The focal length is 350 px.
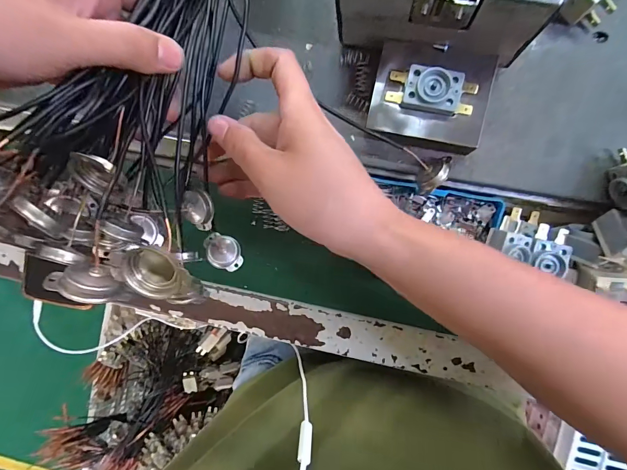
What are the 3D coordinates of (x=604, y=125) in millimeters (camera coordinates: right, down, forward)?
(216, -81, 256)

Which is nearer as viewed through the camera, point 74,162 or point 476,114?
point 74,162

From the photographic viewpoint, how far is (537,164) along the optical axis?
0.867ft

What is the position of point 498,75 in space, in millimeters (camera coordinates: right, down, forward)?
(141, -122, 264)

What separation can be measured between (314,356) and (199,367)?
1.705 ft

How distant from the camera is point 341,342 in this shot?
1.042ft

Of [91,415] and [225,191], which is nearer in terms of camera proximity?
[225,191]

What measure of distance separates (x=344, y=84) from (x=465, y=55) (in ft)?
0.296

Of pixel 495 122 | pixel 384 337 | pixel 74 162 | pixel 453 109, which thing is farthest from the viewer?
pixel 384 337

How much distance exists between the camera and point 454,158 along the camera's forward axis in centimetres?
27.1

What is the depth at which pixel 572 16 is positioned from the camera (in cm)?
24.8

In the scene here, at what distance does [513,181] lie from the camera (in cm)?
27.0

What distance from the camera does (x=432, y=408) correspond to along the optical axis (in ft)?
1.024

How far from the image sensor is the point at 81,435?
783 millimetres

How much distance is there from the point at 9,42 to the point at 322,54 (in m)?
0.203

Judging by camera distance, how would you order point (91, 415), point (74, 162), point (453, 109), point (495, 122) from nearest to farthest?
point (74, 162) → point (453, 109) → point (495, 122) → point (91, 415)

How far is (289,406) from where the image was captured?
274 mm

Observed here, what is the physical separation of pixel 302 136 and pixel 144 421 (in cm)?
77.3

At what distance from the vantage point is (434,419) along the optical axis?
303 millimetres

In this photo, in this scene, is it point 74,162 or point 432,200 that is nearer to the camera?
point 74,162

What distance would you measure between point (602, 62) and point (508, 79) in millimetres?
66

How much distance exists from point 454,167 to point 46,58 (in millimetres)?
260

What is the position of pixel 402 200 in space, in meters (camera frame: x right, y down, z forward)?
(0.076, -0.030, 0.294)
